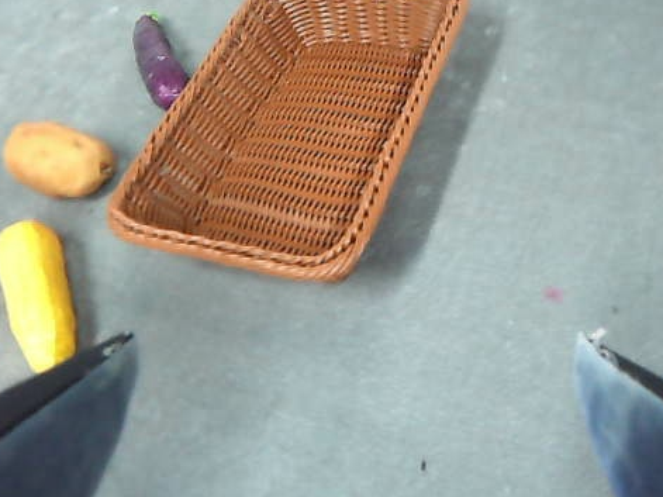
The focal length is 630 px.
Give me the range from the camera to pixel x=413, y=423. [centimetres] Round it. ~37 centimetres
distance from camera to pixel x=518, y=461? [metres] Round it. ~0.34 metres
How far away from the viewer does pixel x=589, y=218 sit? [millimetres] ~409 millimetres
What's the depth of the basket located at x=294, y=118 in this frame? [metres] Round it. ~0.52 metres
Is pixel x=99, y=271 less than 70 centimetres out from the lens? Yep
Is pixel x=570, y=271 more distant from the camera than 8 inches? Yep
